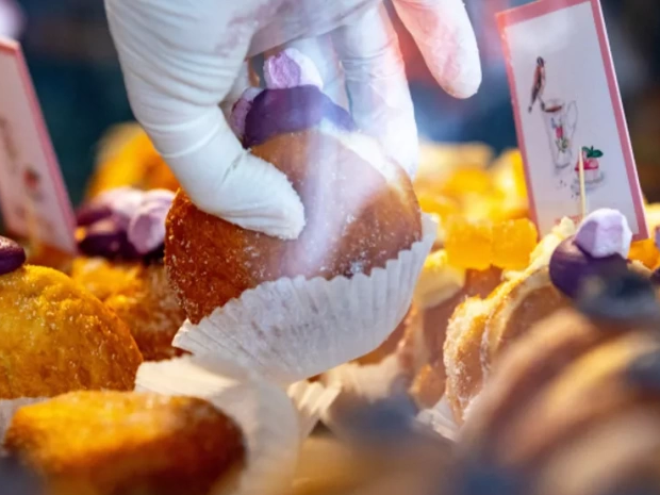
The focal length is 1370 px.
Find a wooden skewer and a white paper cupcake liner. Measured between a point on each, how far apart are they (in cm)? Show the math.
Wooden skewer: at (582, 184), depth: about 46.7 cm
White paper cupcake liner: at (310, 318), depth: about 42.8 cm
Difference across the image: about 10.4 cm
Depth difference = 46.7 - 42.8 = 3.9 cm
Straight-line distance = sqrt(difference across the image^2 + depth difference^2) = sqrt(10.4^2 + 3.9^2) = 11.1 cm
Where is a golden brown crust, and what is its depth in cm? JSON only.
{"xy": [0, 347], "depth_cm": 46.1}
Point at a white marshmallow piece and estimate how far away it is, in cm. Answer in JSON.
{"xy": [605, 234], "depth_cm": 41.6}
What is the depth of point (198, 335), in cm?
44.1
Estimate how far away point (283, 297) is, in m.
0.42
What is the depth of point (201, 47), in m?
0.40
